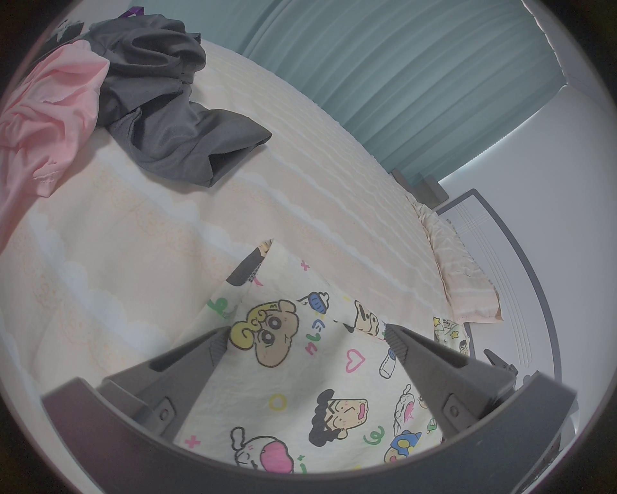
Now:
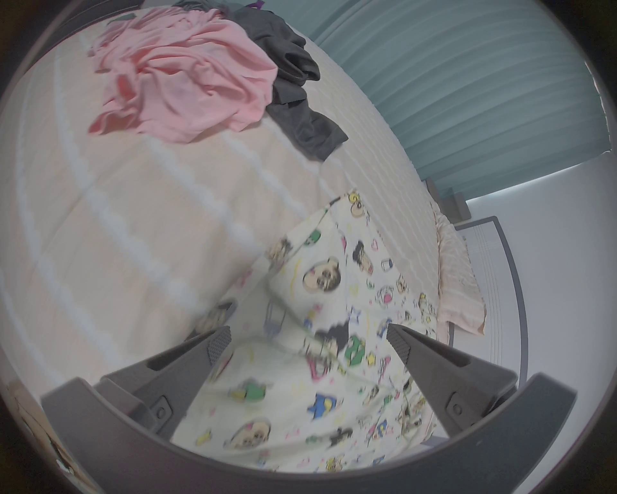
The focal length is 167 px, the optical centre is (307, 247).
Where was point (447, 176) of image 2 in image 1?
[413, 162]
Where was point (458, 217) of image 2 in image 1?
[435, 200]
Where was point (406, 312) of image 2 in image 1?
hidden
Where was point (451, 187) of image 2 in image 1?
[419, 173]
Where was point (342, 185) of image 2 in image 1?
[269, 221]
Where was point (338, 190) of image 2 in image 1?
[259, 234]
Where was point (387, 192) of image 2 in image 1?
[358, 202]
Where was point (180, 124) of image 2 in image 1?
out of view
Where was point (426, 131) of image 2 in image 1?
[380, 120]
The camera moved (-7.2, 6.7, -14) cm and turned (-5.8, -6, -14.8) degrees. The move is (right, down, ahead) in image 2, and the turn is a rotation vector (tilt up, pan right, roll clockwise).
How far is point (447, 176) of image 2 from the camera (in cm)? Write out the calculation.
Same point in image 1: (413, 162)
Lens distortion: too large to triangulate
Depth by eye: about 113.7 cm
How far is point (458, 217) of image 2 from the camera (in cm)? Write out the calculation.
Same point in image 1: (435, 200)
Lens distortion: too large to triangulate
Depth by eye: about 107.7 cm
